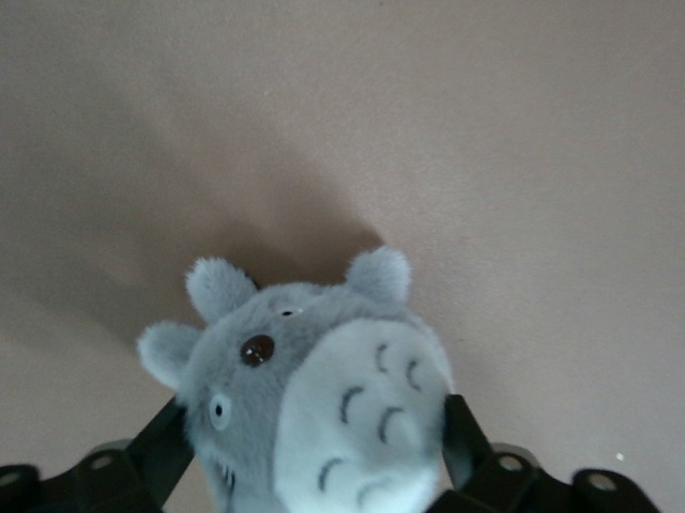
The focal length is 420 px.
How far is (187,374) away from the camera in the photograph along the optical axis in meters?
0.132

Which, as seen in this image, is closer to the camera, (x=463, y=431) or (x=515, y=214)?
(x=463, y=431)

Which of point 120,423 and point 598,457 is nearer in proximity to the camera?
point 120,423

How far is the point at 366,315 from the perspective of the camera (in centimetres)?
13.1

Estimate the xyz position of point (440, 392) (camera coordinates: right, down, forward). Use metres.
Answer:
(0.031, 0.044, 0.138)

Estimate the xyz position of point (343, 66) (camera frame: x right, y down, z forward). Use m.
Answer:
(-0.001, -0.067, 0.142)

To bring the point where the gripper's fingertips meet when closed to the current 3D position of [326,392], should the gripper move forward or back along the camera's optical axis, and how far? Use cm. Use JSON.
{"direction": "back", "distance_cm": 4.7}

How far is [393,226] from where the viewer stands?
165 mm

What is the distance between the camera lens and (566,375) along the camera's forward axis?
208 millimetres

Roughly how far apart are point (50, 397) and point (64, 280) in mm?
54

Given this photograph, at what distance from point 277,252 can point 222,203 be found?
28 mm

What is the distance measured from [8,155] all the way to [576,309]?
0.235 m

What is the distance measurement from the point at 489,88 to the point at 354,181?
0.060m

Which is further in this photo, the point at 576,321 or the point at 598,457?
the point at 598,457

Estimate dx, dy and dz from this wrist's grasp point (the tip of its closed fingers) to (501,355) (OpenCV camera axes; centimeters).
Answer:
(8.4, -1.7, 3.3)

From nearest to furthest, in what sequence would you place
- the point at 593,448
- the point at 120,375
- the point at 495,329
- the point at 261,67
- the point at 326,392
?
the point at 326,392, the point at 261,67, the point at 120,375, the point at 495,329, the point at 593,448

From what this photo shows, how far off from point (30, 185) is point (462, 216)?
0.519ft

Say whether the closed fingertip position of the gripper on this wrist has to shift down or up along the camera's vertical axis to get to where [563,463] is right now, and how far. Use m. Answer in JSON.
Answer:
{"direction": "down", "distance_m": 0.051}

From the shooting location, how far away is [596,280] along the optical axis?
19.0cm

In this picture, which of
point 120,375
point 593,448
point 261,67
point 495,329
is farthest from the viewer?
point 593,448

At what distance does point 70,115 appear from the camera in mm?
135

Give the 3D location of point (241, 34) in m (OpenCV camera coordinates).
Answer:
(-0.034, -0.074, 0.134)

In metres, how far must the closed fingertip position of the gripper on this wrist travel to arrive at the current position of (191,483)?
0.082

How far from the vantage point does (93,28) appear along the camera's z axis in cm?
12.8

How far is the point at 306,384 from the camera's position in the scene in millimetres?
116

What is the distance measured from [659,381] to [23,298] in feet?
0.983

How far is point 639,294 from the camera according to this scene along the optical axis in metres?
0.197
